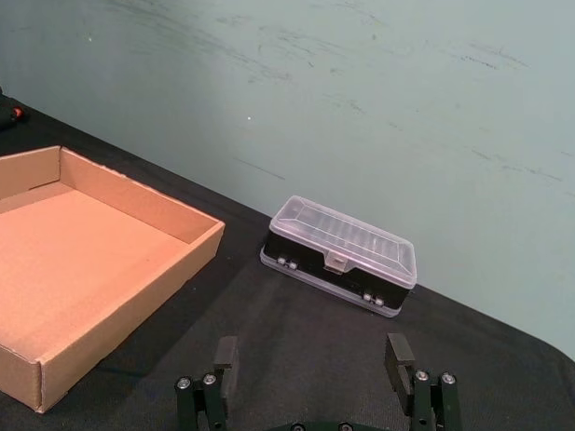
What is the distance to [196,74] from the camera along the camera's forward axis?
28.83 inches

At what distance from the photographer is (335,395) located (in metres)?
0.268

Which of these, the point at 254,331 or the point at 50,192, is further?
the point at 50,192

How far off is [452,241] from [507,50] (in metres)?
0.322

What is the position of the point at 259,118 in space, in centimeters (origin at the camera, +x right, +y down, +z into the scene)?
(-5.5, -19.0, 72.0)

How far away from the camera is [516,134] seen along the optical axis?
58.5 cm

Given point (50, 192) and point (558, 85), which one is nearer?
point (50, 192)

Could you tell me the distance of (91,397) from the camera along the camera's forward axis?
20.9cm

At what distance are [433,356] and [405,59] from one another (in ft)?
1.544

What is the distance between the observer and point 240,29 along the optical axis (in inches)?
26.52

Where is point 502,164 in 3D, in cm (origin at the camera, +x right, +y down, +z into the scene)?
(35.5, -8.5, 60.6)

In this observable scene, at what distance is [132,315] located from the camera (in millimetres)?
243

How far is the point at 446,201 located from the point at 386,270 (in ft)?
1.191

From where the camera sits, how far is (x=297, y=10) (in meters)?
0.631

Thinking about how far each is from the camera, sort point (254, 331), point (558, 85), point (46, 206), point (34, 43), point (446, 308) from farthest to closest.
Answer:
point (34, 43) → point (558, 85) → point (446, 308) → point (46, 206) → point (254, 331)

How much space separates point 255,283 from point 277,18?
0.509 m

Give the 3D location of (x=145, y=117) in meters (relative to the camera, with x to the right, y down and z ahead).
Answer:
(-0.312, -0.216, 0.805)

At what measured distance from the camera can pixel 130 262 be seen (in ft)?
1.040

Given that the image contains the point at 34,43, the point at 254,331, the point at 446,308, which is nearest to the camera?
the point at 254,331

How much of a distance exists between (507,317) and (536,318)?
0.152 feet

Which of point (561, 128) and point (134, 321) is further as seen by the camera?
point (561, 128)

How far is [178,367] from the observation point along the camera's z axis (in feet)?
0.803

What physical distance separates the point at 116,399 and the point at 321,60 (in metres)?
0.600
